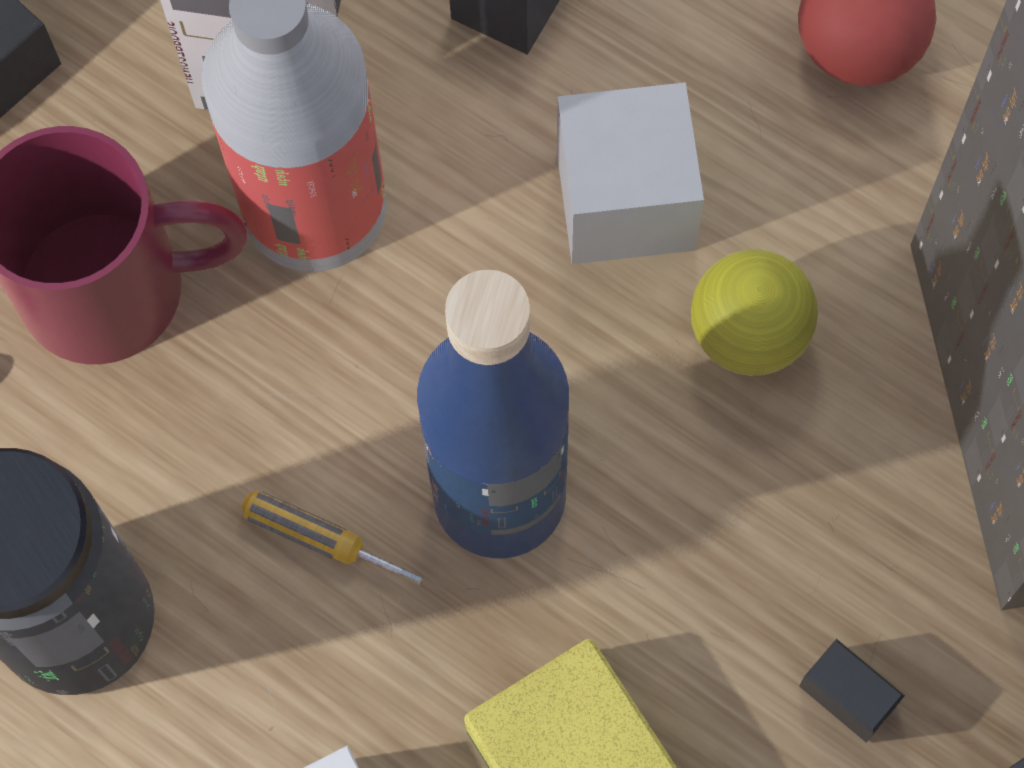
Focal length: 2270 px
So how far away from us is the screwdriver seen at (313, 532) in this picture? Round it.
100 cm
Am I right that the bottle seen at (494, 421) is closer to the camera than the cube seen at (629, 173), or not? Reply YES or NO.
YES
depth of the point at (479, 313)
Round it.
80 cm
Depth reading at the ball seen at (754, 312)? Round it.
99 cm
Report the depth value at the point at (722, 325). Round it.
100 cm
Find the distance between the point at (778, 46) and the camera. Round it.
109 cm
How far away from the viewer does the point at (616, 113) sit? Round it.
102 cm
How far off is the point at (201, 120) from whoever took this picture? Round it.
109 cm
